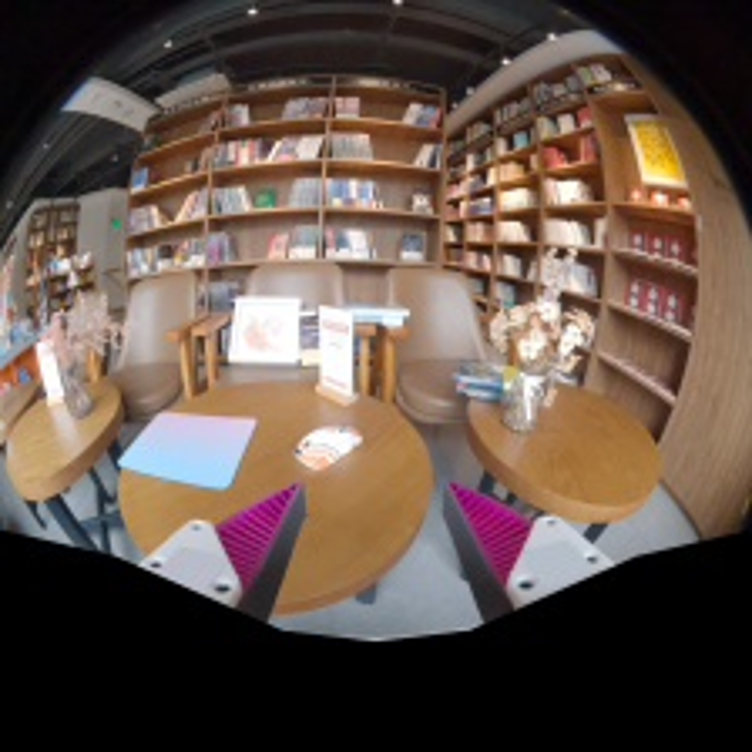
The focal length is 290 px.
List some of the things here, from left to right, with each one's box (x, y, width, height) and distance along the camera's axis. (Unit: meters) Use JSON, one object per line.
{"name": "brown leather chair", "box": [107, 272, 98, 151], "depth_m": 1.053}
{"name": "round wooden side table", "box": [118, 383, 315, 231], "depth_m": 0.385}
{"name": "pink and blue mousepad", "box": [121, 413, 134, 77], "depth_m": 0.459}
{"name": "brown leather chair", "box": [195, 262, 151, 127], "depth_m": 1.223}
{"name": "white framed picture", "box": [228, 295, 74, 68], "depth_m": 1.134}
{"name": "red book", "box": [269, 232, 20, 26], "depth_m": 2.016}
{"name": "white table sign", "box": [316, 306, 40, 97], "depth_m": 0.636}
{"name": "brown leather chair", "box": [386, 269, 101, 154], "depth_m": 1.303}
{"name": "round wooden side table", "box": [467, 383, 194, 157], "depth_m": 0.491}
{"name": "glass vase", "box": [500, 363, 51, 70], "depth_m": 0.576}

